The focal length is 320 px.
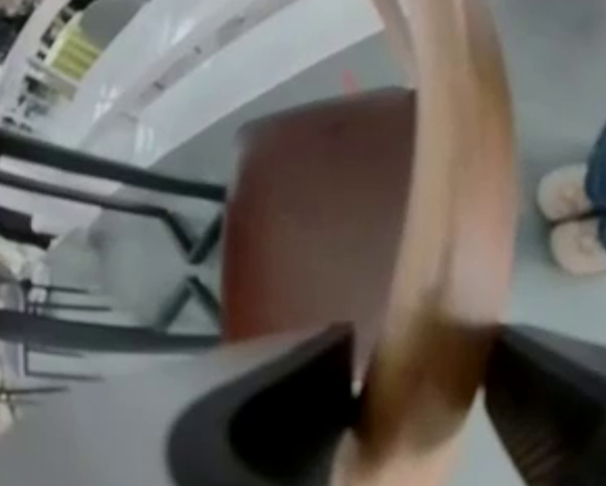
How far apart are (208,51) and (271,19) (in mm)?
721

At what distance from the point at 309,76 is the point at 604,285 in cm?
109.4

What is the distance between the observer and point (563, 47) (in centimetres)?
53.7

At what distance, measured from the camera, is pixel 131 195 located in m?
1.528

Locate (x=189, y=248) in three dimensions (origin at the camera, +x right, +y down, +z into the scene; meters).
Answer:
(-0.389, 0.024, 1.140)

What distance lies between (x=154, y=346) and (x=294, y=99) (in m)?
0.841

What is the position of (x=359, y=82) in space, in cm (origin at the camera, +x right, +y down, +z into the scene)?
(15.8, -50.5, 90.5)

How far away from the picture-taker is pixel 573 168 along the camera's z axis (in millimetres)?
511

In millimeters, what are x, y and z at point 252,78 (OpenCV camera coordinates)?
(-274, -756, 1407)

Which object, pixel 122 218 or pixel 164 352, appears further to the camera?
pixel 122 218

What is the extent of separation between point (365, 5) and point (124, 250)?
5.136ft

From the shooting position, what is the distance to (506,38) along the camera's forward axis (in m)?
0.638

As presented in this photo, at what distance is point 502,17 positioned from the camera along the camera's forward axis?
2.116ft

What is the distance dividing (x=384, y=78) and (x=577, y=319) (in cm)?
84.9

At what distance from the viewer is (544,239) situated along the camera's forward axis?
1.884 feet

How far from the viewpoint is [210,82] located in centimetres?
159.3

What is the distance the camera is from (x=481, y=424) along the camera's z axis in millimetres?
614

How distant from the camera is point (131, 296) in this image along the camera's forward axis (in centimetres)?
141.7

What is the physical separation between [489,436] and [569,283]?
0.394 meters
